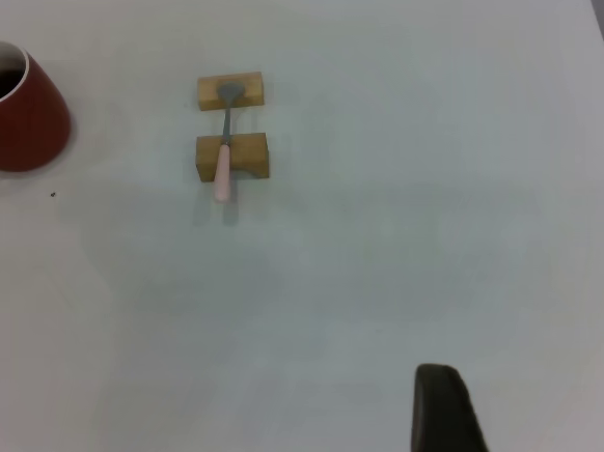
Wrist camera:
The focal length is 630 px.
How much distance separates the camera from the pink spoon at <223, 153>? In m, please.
It's about 0.529 m away.
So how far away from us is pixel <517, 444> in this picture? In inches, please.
I'd estimate 17.8 in.
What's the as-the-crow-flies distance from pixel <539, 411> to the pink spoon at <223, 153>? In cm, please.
approx 31.6 cm
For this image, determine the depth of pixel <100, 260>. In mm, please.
534 mm, roughly.
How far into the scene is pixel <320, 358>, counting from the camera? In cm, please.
It's 48.6 cm away.
